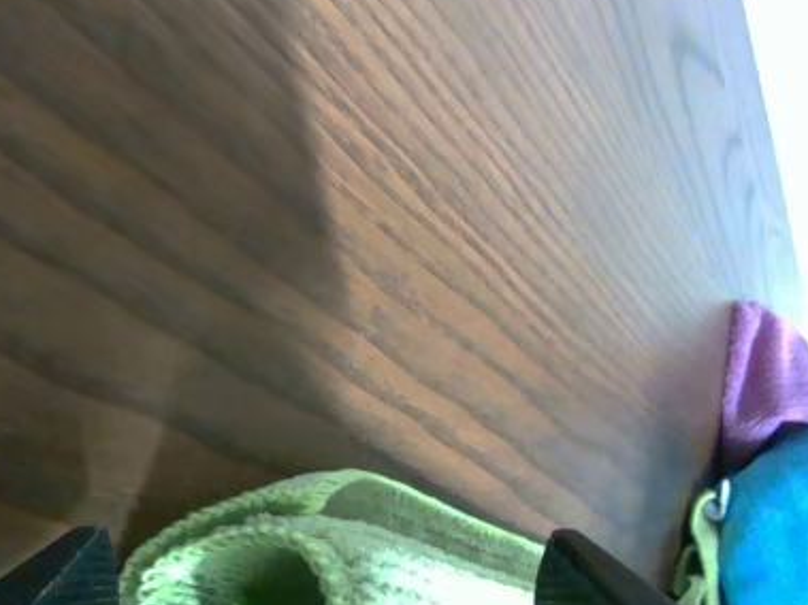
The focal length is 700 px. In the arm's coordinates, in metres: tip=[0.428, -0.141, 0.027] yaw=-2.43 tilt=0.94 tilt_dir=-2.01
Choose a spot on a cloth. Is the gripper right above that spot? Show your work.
Cloth: pixel (246, 586)
Where the gripper would land: (225, 527)
Error right in the picture ≈ 0.007 m
Error up in the picture ≈ -0.014 m
Picture right, in the arm's axes = (cos(yaw), sin(yaw)) = (cos(-2.43), sin(-2.43)) = (-0.757, -0.653)
Picture up, in the arm's axes = (-sin(yaw), cos(yaw)) = (0.653, -0.757)
Move = error right * picture right + error up * picture up = 0.007 * (-0.757, -0.653) + (-0.014) * (0.653, -0.757) = (-0.014, 0.006) m
Goal = tip + move = (0.428, -0.141) + (-0.014, 0.006) = (0.414, -0.135) m
Distance to move = sqrt((-0.014)^2 + 0.006^2) = 0.015 m
Lined up (within 0.02 m)? 0.015 < 0.02, so yes
